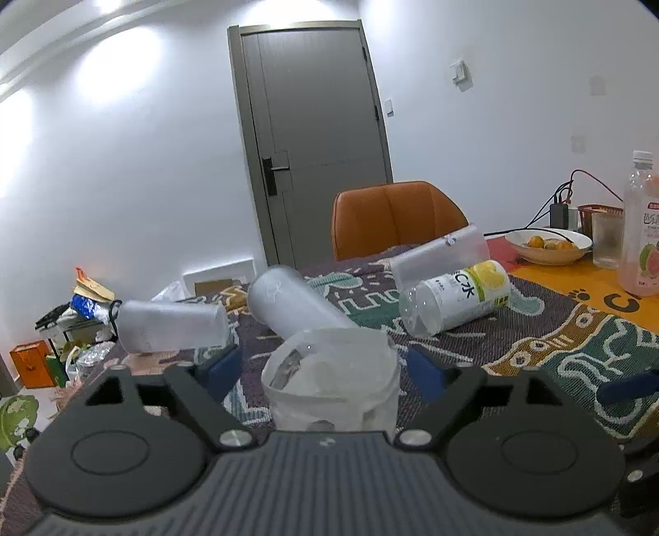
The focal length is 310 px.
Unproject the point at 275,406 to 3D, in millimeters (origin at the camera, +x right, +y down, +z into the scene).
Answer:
(-23, 61, 133)

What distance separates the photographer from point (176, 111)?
56.69 inches

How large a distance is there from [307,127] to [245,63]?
0.58 meters

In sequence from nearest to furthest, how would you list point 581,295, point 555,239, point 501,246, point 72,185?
point 581,295, point 555,239, point 501,246, point 72,185

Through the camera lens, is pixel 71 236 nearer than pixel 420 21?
No

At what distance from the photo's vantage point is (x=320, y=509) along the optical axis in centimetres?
4.0

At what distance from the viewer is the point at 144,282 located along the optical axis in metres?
1.63

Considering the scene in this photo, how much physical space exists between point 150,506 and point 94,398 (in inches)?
1.99

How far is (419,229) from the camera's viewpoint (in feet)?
3.10

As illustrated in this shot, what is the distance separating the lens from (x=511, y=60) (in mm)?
694

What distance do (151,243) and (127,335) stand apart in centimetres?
148.7

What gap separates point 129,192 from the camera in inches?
58.43

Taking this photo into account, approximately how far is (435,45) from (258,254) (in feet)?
4.84

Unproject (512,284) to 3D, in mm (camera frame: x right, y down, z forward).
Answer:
(254, 12, 361)

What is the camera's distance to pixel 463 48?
871mm

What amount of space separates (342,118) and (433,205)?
42.30 inches

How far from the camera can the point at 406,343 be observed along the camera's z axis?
12.58 inches

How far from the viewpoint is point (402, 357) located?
0.30 meters

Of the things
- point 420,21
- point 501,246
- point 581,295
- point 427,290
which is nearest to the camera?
point 427,290

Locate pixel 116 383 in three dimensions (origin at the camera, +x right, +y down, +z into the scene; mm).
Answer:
(-67, 34, 77)

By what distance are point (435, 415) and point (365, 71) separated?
2083mm

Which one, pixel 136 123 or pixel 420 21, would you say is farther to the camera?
pixel 136 123

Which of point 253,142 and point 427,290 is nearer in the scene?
point 427,290
